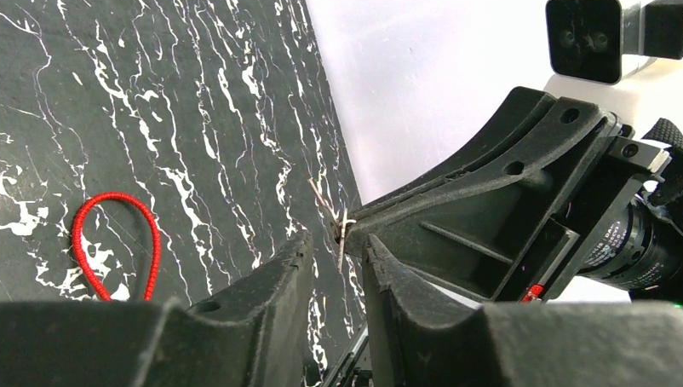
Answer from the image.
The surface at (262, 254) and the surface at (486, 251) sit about 0.319 m from each other.
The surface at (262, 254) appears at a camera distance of 0.439 m.
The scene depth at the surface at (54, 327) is 0.032 m.
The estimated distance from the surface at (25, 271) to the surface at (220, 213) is 0.176 m.
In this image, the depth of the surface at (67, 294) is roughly 0.251 m.
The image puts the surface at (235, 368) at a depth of 0.052 m.
